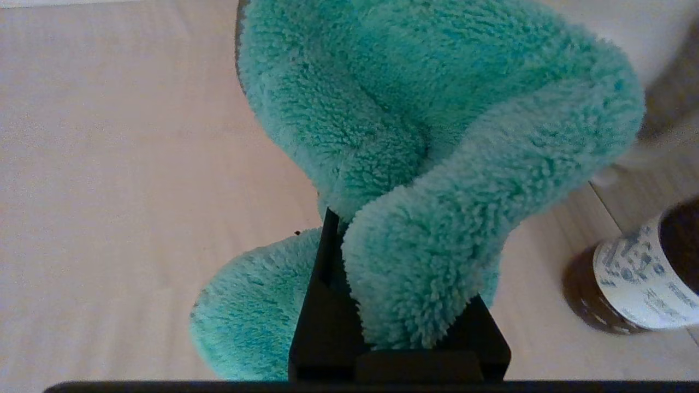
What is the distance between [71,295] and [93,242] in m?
0.041

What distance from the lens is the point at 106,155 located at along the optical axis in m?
0.306

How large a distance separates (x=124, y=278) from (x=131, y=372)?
66 mm

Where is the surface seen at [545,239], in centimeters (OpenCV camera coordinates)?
(16.7, 3.6, 30.0)

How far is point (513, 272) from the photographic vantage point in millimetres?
285

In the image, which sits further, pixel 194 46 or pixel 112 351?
pixel 194 46

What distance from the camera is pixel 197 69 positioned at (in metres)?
0.367

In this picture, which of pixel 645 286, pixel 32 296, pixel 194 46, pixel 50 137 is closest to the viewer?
pixel 645 286

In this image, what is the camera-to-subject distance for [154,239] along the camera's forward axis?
273 millimetres

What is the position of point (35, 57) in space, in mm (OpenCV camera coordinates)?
(-319, -141, 353)

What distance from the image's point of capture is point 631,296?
215mm

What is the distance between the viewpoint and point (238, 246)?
27.7cm

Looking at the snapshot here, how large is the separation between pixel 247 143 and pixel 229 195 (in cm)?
5.6

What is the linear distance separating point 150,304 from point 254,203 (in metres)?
0.106

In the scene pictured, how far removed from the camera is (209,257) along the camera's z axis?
27.0 cm

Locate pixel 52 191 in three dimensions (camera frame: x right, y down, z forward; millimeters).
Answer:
(-244, -5, 285)

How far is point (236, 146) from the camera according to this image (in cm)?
32.4

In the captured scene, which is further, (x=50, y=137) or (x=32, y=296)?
(x=50, y=137)

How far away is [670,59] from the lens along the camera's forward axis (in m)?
0.206

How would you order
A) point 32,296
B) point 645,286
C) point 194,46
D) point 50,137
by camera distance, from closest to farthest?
point 645,286 → point 32,296 → point 50,137 → point 194,46

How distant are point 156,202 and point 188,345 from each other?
4.70 inches

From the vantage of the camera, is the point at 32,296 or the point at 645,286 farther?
the point at 32,296

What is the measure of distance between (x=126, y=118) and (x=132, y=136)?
2.4cm
